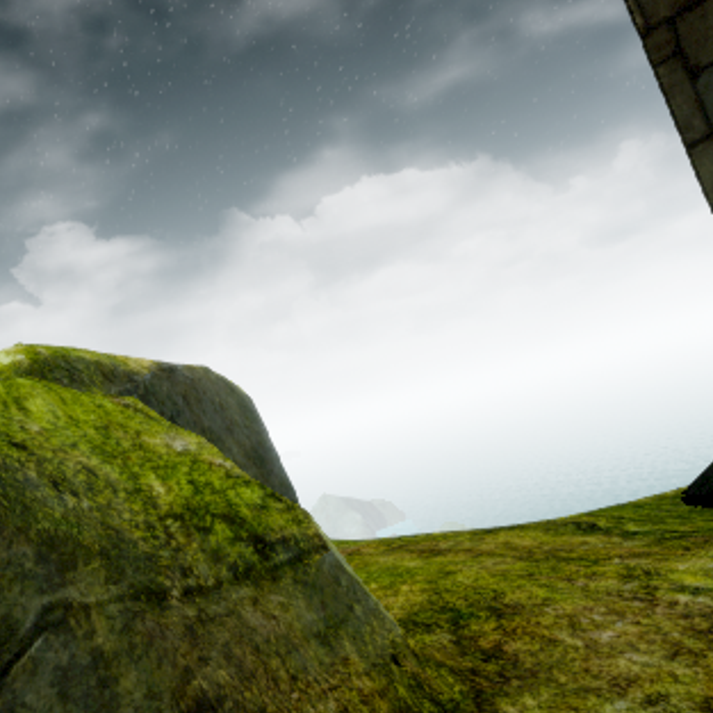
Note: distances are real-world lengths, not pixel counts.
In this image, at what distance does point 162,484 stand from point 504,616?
0.97 metres

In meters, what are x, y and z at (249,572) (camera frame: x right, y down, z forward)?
(-0.26, 0.49, 1.68)

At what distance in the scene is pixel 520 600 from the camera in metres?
2.20

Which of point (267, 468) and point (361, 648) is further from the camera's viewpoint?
point (267, 468)

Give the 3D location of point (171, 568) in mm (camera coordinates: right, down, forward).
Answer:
(-417, 462, 1597)

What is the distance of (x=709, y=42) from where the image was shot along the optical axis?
4662mm

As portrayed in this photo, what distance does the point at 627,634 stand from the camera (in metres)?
1.93

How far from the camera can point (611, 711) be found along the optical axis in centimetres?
156

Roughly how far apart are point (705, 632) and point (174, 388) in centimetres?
248

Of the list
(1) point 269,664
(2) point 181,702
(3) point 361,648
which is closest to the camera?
(2) point 181,702

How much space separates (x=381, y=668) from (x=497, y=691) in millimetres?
258

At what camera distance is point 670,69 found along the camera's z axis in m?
4.86

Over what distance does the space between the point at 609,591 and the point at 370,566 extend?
1004 mm

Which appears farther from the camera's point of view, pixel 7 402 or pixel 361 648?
pixel 7 402

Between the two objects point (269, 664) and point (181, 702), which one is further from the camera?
point (269, 664)

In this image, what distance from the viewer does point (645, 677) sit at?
66.4 inches

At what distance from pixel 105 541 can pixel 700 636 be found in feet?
4.50

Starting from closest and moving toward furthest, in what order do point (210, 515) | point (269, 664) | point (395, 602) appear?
1. point (269, 664)
2. point (210, 515)
3. point (395, 602)

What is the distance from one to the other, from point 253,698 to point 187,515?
0.49 meters

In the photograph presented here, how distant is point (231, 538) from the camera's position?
5.73ft

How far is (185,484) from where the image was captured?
1.92 meters

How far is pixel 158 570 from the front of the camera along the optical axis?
1.58 metres

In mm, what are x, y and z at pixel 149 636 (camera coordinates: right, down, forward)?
(-411, 538, 1409)
